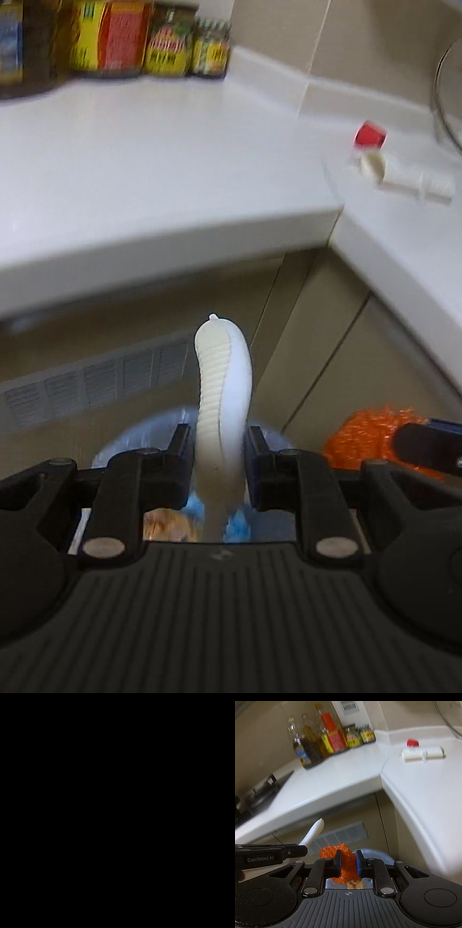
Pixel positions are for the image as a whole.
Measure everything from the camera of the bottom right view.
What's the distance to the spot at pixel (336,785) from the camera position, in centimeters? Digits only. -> 30.9
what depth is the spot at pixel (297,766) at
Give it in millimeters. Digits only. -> 742
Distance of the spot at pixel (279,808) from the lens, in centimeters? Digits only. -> 35.0
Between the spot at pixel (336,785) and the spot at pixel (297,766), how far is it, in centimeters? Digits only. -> 57.2
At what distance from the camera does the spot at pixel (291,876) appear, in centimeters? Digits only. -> 6.5
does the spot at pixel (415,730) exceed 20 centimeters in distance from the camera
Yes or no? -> Yes
